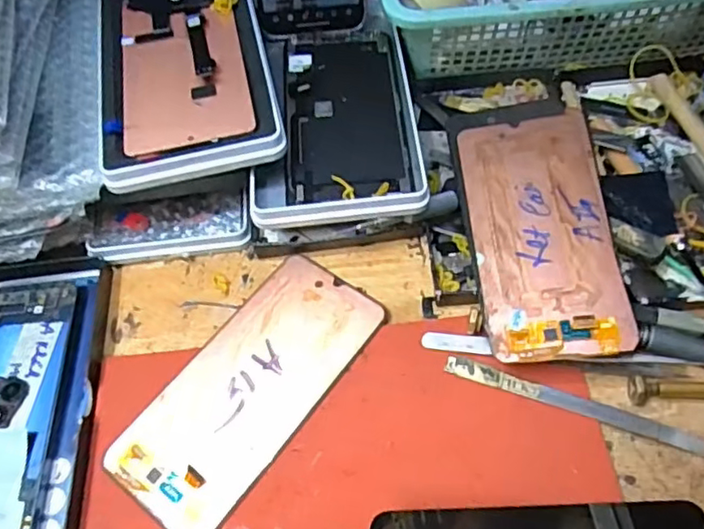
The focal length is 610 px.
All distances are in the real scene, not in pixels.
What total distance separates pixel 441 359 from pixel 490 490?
2.64 inches

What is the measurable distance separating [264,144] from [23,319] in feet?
0.568

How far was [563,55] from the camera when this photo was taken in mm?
399

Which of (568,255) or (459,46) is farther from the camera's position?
(459,46)

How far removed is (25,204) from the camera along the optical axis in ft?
1.061

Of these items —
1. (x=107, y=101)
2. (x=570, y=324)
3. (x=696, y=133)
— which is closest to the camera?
(x=570, y=324)

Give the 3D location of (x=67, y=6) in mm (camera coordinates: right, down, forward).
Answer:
(-177, -161, 378)

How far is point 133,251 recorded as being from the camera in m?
0.360

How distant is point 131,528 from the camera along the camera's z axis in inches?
11.16

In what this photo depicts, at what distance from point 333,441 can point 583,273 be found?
0.152 meters

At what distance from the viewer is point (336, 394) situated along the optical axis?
0.311 metres

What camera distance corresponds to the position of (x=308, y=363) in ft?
1.052

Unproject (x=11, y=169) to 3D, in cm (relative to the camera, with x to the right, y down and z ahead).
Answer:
(-17.2, -4.8, 30.6)

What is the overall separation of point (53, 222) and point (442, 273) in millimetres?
216

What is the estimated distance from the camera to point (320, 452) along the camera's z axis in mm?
297

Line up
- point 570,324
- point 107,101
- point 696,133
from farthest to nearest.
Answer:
1. point 696,133
2. point 107,101
3. point 570,324

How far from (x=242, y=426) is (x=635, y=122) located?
304 mm

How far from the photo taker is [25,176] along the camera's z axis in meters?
0.318

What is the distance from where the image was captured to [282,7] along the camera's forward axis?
39.7 cm

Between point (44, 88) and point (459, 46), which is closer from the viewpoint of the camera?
point (44, 88)

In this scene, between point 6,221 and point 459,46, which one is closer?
point 6,221

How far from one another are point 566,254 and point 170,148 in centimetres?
21.4

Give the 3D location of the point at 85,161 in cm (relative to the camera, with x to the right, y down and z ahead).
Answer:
(-14.2, -5.5, 32.3)
